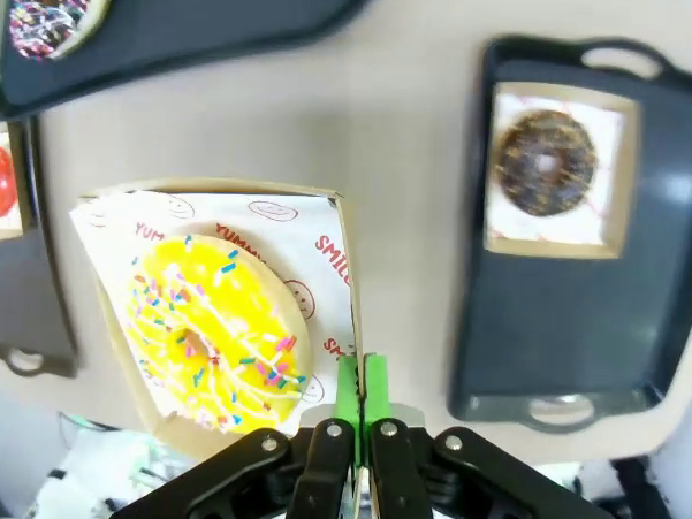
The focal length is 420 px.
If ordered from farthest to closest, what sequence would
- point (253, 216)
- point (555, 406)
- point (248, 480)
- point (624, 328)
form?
point (555, 406), point (624, 328), point (253, 216), point (248, 480)

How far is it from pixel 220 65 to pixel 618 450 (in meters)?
0.678

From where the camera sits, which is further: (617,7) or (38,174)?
(38,174)

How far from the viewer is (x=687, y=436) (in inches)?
43.17

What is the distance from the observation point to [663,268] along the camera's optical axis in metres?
0.360

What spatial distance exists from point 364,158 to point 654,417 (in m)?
0.507

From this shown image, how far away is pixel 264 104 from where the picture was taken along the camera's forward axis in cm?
36.3

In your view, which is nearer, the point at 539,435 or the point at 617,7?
the point at 617,7

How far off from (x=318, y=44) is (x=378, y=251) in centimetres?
20.1

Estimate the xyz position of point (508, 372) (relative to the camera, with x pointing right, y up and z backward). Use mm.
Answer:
(176, -122, -420)

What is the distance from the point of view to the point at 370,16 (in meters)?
0.326

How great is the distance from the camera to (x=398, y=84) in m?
0.344

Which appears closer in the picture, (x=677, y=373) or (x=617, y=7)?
(x=617, y=7)

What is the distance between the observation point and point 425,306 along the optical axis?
0.411 m

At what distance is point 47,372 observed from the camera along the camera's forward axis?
49.4 centimetres

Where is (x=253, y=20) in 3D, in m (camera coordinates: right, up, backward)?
(-0.086, 0.221, -0.336)

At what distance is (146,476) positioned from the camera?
2.352 feet

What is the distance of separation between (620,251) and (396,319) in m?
0.244

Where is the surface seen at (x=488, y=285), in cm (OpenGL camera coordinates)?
(13.9, -2.5, -39.0)

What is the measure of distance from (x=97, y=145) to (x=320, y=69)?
0.852 feet

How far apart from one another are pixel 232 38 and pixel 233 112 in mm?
72

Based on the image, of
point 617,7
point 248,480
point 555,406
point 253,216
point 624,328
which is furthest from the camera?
point 555,406

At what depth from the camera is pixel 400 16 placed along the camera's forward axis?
32.3 centimetres
